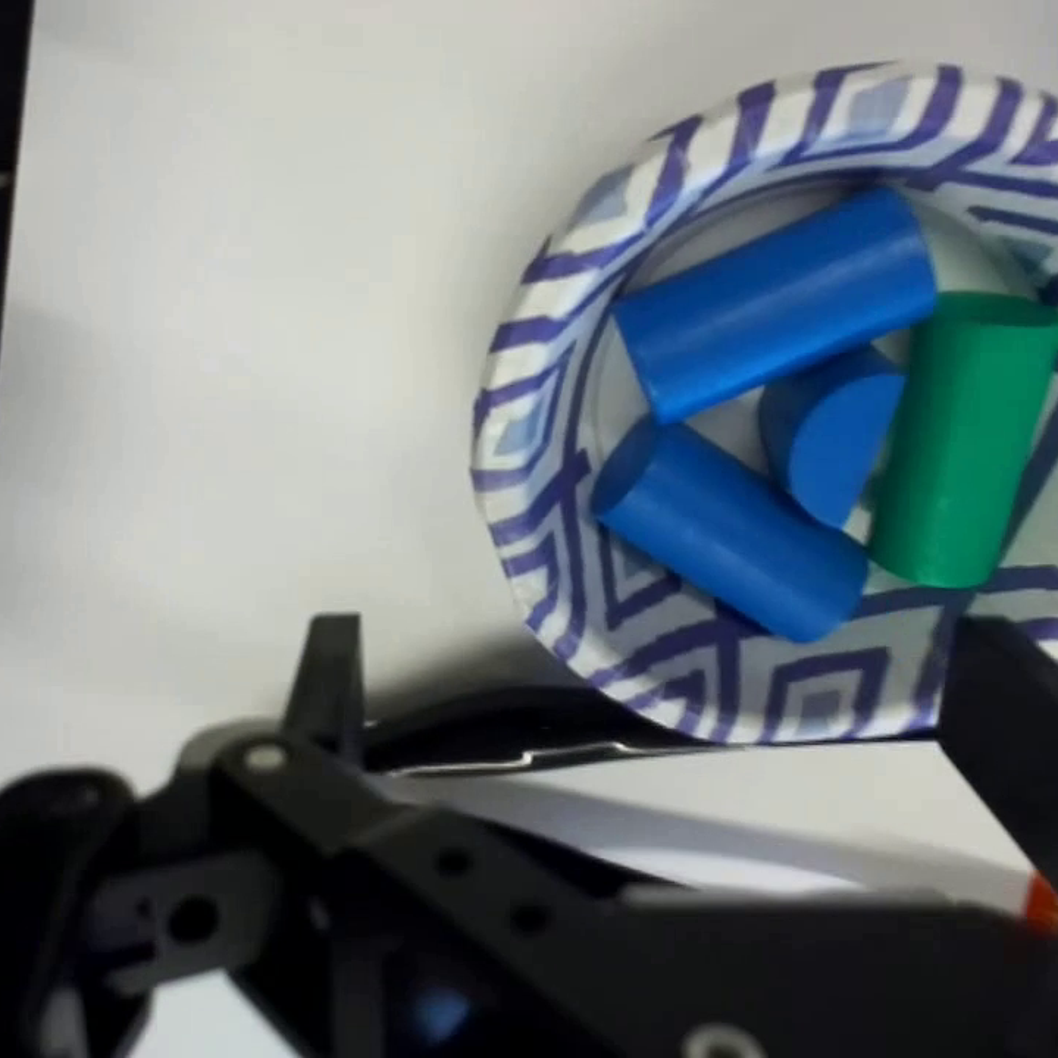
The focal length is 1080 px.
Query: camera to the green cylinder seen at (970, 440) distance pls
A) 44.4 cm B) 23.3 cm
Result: B
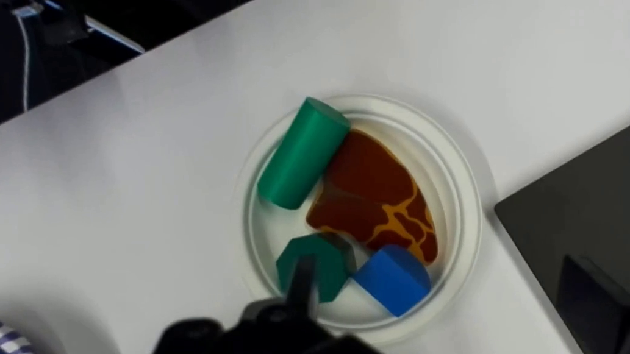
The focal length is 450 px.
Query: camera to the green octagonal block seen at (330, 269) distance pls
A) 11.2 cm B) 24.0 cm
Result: B
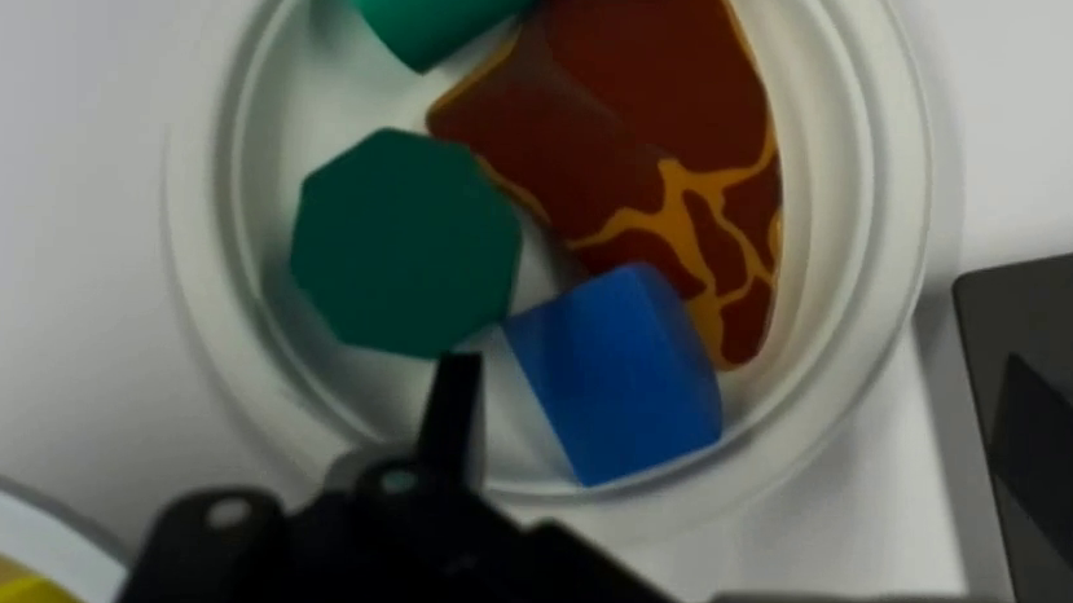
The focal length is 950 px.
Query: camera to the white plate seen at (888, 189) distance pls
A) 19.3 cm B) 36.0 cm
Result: A
